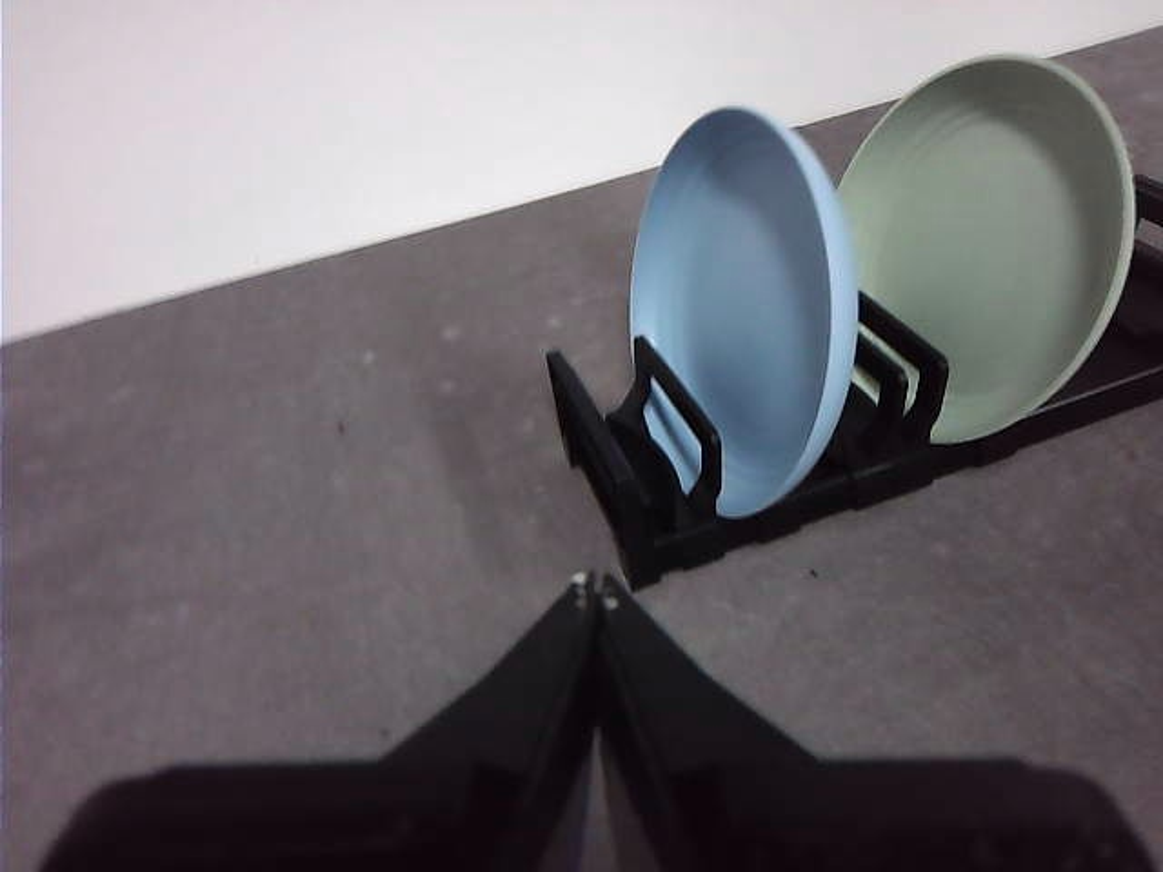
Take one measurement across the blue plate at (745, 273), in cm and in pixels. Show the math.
Actual size ≈ 18.8 cm
Opposite edges: (744, 109), (744, 515)
Size in the image = 515 − 109 = 406 px
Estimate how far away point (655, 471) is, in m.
0.448
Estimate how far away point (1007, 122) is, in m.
0.426
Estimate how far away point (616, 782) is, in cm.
10.3
